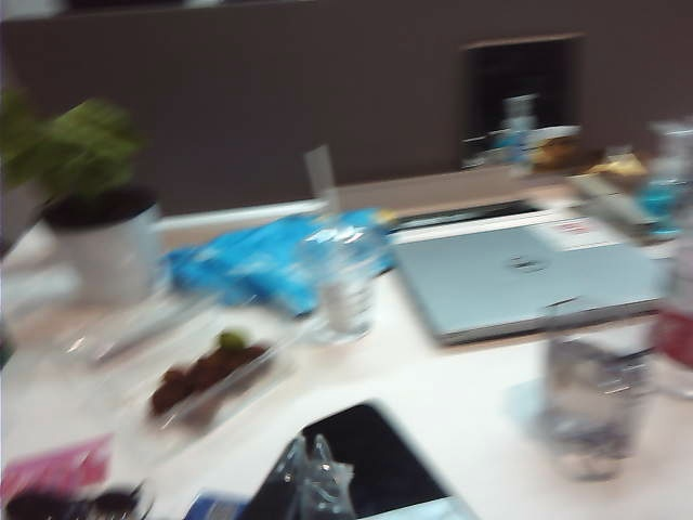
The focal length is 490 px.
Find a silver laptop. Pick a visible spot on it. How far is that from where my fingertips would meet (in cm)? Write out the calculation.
Where the fingertips would meet: pixel (307, 458), depth ~ 9.5 cm
Silver laptop: pixel (487, 284), depth ~ 59.1 cm
Forward = object depth - fingertip depth = 59.1 - 9.5 = 49.6 cm
Right of the fingertips ~ 16.8 cm
Down from the fingertips ~ -1.0 cm
Total distance = sqrt(forward**2 + right**2 + down**2) = sqrt(49.6**2 + 16.8**2 + (-1.0)**2) = 52.4 cm
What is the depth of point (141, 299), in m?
0.633
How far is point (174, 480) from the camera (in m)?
0.393
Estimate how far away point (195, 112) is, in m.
0.762
